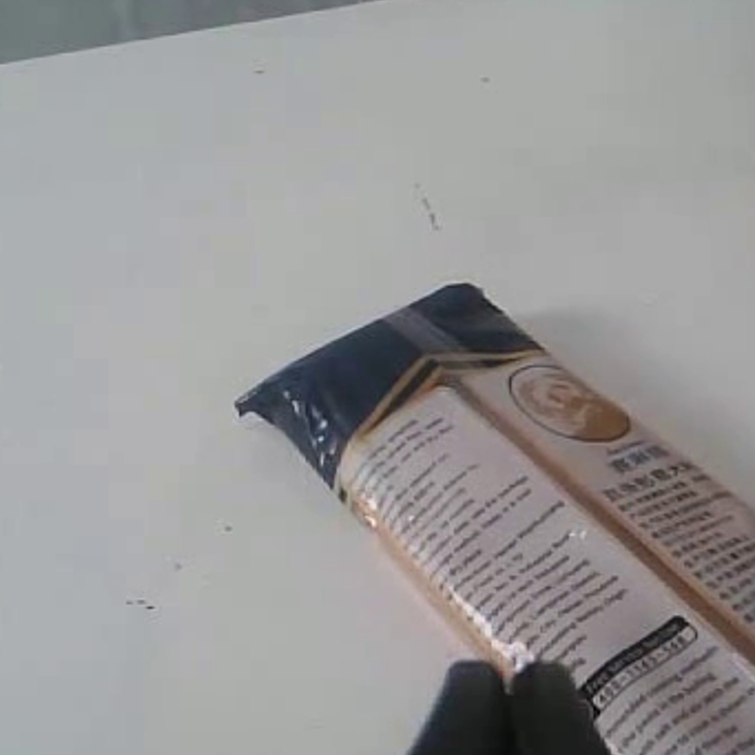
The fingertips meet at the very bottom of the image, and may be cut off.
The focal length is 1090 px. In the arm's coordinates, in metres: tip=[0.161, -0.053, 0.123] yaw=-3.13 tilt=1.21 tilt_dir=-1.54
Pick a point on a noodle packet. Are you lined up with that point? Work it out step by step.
Noodle packet: at (676, 612)
Where the gripper would land if it went straight down: below the picture
Gap right in the picture ≈ 0.037 m
Gap up in the picture ≈ 0.108 m
Picture right, in the arm's axes = (cos(yaw), sin(yaw)) = (cos(-3.13), sin(-3.13)) = (-1.000, -0.012)
Picture up, in the arm's axes = (-sin(yaw), cos(yaw)) = (0.012, -1.000)
Move = gap right × picture right + gap up × picture up = 0.037 × (-1.000, -0.012) + 0.108 × (0.012, -1.000) = (-0.036, -0.108) m
New position = tip + move = (0.161, -0.053) + (-0.036, -0.108) = (0.125, -0.161) m
Length of the move = √((-0.036)² + (-0.108)²) = 0.114 m
Lined up (within 0.02 m)? 0.114 ≥ 0.02, so no
